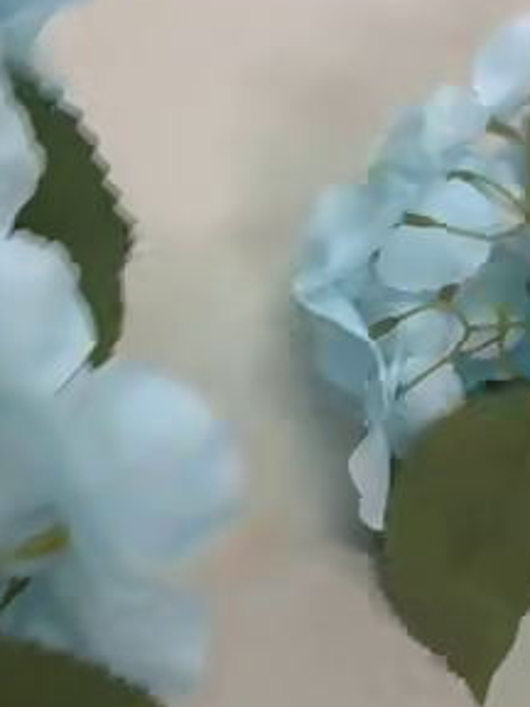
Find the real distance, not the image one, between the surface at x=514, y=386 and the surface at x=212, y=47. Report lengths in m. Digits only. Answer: 0.144
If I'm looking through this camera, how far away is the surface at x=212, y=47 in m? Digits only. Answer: 0.323
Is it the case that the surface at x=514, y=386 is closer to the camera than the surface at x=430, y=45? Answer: Yes.
